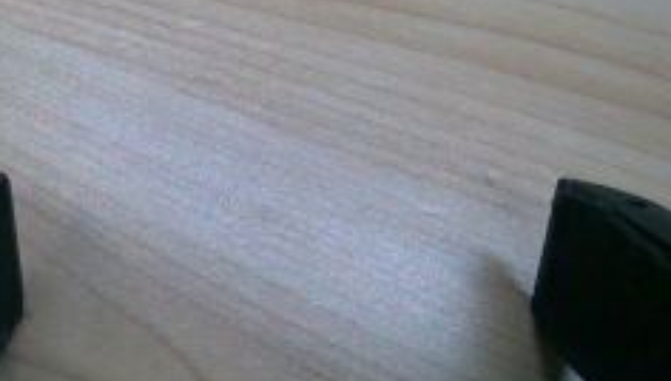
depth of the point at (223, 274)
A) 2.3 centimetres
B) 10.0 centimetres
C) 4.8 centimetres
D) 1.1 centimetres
B
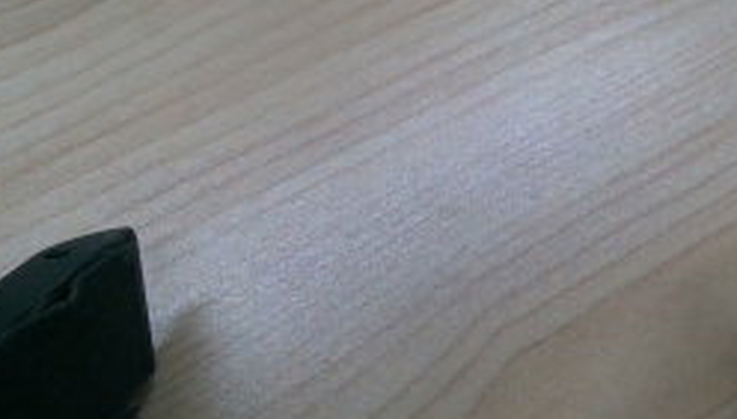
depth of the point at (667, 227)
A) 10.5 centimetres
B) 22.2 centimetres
A
